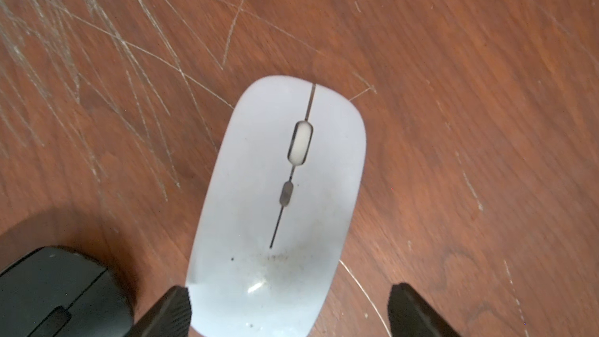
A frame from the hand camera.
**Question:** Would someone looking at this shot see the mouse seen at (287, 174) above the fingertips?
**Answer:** Yes.

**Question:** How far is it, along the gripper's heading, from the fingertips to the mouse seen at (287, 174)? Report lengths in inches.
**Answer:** Still 1.0 inches.

